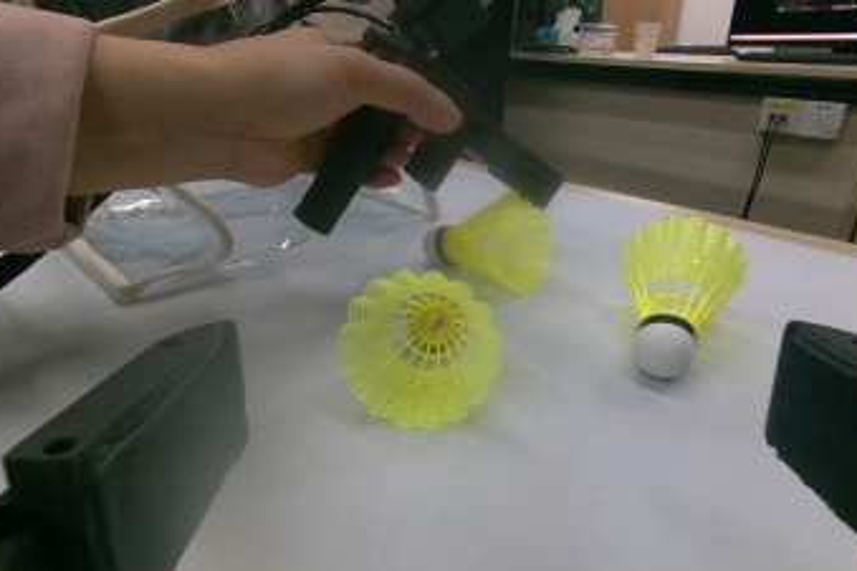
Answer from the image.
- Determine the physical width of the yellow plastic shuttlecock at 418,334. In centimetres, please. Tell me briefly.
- 6.4 cm, roughly.
